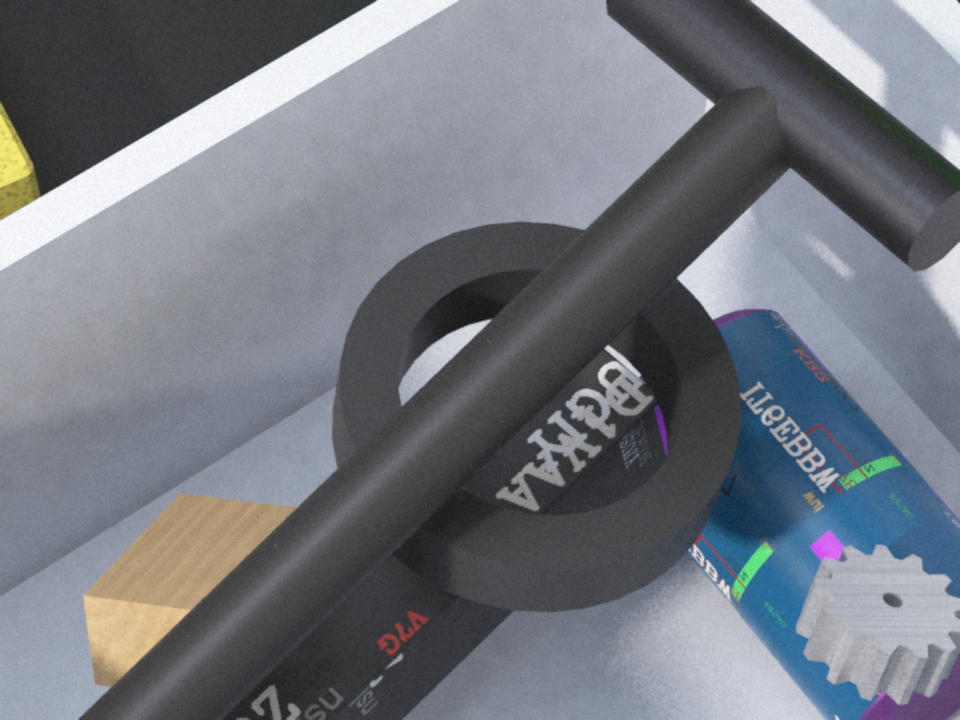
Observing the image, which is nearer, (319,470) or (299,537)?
(299,537)

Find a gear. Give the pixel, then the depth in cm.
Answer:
(881, 624), 79.0 cm

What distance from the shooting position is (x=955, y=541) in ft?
2.757

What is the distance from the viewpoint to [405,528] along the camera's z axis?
0.745m

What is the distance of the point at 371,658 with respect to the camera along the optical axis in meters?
0.807

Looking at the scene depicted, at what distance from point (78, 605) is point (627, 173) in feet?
0.713

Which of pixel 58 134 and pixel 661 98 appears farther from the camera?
pixel 58 134

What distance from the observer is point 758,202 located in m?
0.948

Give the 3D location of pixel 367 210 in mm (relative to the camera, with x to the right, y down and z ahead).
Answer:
(-32, -42, 855)

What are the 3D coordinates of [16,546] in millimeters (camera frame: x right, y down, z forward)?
(-135, 54, 878)

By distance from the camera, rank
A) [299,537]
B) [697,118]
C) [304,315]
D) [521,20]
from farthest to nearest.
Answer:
[697,118]
[304,315]
[521,20]
[299,537]

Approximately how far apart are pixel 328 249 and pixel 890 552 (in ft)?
0.591

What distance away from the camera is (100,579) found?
77.8cm

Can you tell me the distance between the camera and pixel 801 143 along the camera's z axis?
29.55 inches

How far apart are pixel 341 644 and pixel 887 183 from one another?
0.196m

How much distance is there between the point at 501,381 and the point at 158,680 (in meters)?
0.112

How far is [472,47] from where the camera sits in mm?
821

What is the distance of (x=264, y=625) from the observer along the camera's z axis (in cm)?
73.6
